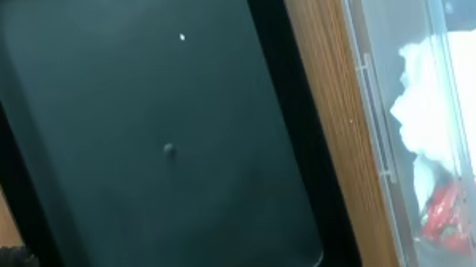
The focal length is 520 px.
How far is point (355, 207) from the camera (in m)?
0.396
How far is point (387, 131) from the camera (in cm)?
39.9
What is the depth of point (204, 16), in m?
0.346
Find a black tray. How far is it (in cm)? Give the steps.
Location: (118, 34)
Edge pixels: (4, 193), (311, 102)
Apparent size = √((311 − 4)² + (193 − 102)²) = 320 px
Actual size ≈ 19.3 cm
Depth = focal length × actual size ÷ apparent size = 520 × 19.3 ÷ 320 = 31.4 cm
